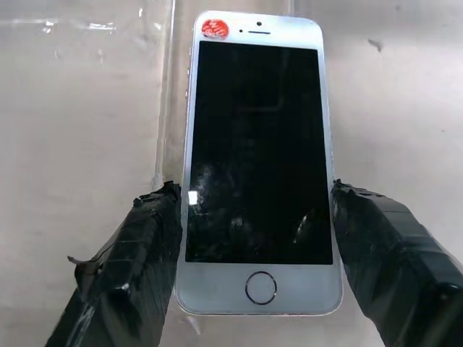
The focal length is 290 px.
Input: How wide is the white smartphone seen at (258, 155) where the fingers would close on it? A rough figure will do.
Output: roughly 0.05 metres
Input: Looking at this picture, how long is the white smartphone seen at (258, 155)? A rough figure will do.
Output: roughly 0.12 metres
